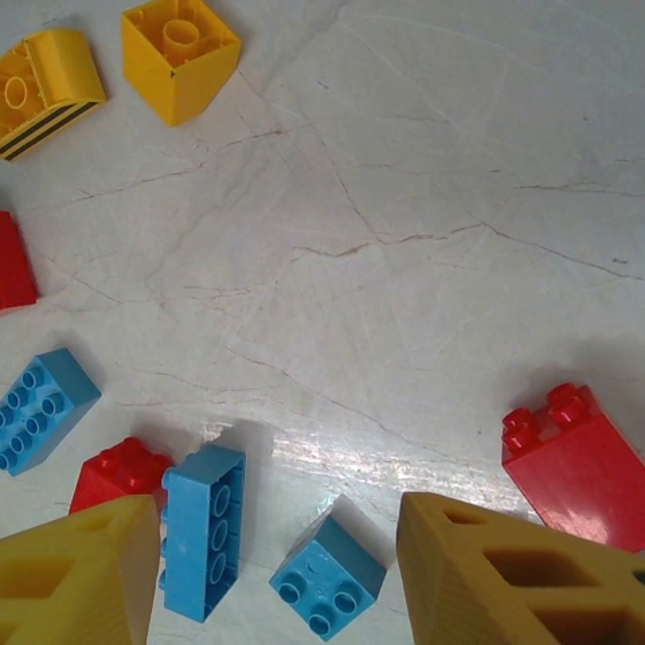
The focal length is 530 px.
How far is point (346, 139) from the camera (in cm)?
19.2
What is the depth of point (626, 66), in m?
0.155
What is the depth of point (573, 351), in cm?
17.3
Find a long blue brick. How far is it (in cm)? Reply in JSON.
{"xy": [204, 530], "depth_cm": 20.7}
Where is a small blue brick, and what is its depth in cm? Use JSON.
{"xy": [328, 577], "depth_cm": 20.2}
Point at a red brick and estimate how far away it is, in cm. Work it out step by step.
Pixel: (590, 470)
Endpoints: (540, 516), (631, 448)
Span in the image = sqrt((631 - 540)**2 + (516 - 448)**2) = 114 px
True span ~ 3.2 cm
Depth = focal length * true span / span in the image = 530 * 3.2 / 114 = 14.9 cm
